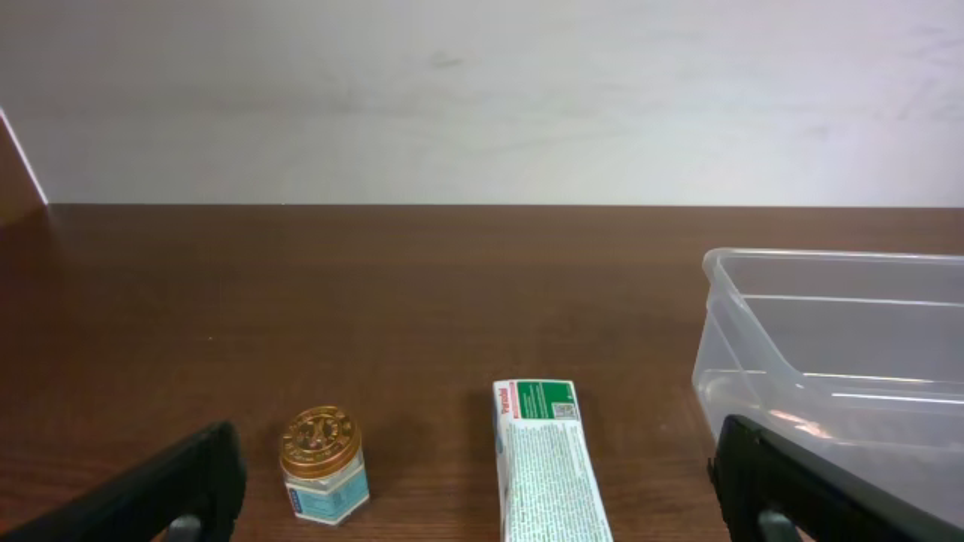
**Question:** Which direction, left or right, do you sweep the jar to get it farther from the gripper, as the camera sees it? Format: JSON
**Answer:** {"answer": "left"}

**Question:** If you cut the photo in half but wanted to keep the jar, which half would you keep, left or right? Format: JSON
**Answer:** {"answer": "left"}

